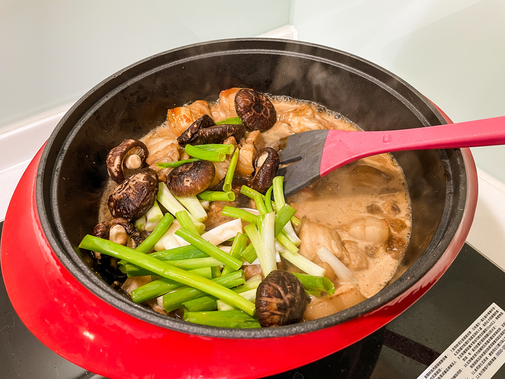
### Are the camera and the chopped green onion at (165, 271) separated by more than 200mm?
Yes.

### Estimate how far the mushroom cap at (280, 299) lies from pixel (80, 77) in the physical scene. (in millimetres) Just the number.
326

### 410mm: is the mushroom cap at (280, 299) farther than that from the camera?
No.

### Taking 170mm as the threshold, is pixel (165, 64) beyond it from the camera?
Yes.

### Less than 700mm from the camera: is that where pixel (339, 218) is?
Yes.

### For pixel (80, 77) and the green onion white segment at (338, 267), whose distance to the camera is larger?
pixel (80, 77)

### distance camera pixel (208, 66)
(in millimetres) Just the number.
381

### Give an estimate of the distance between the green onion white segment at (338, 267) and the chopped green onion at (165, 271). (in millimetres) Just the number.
118

